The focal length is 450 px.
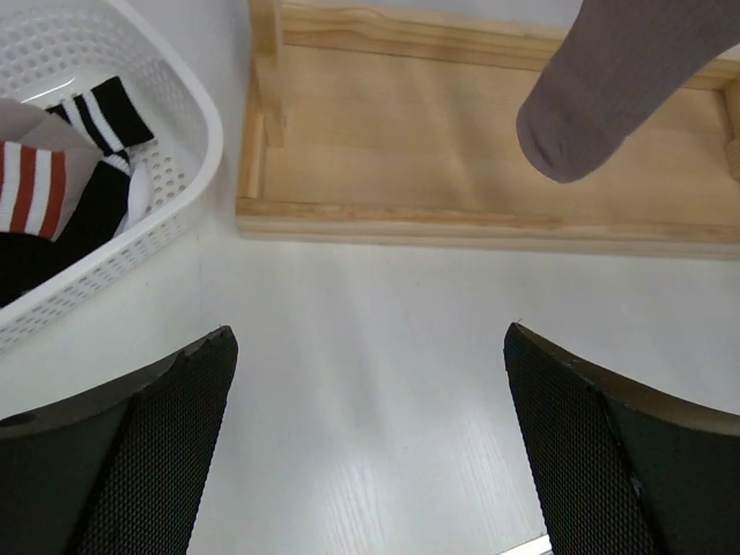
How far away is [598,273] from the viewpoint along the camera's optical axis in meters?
0.458

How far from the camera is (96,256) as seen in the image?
30.8 centimetres

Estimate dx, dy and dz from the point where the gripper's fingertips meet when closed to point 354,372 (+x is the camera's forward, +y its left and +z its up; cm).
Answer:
(24.2, 1.5, -6.2)

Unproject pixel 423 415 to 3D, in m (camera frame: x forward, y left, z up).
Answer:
(0.390, -0.043, -0.116)

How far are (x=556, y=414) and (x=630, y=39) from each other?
24.1 centimetres

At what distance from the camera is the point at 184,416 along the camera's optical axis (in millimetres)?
109

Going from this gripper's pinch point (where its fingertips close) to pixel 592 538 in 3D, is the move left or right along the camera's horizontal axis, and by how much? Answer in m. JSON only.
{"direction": "right", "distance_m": 0.047}

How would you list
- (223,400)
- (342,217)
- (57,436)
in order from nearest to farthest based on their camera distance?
(57,436) < (223,400) < (342,217)

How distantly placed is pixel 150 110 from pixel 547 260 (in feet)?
1.351

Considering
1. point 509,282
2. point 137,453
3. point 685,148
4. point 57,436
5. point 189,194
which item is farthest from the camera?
point 685,148

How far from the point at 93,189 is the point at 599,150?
40.3 centimetres

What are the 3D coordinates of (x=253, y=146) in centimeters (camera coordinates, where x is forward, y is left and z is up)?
(38.6, 10.3, 11.5)

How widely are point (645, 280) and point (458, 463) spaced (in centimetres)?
27.4

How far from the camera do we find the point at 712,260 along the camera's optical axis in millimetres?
483

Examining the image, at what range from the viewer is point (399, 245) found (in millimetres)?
431

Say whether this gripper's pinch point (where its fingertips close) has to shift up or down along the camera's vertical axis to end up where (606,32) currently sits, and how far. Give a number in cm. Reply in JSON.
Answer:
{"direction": "up", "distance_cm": 16.1}

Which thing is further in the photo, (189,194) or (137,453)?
(189,194)

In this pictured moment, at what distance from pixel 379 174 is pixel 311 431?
0.250m

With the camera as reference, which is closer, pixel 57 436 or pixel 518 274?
pixel 57 436

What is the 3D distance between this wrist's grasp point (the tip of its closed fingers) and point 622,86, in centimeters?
23.7

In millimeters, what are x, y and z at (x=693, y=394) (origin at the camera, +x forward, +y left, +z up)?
(434, -310, -110)

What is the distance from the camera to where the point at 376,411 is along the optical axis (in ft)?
1.262

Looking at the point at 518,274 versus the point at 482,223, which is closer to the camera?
the point at 482,223

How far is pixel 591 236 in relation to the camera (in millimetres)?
420

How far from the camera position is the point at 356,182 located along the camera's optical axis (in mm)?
443

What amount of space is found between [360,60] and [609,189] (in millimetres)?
304

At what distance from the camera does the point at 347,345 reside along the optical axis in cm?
39.8
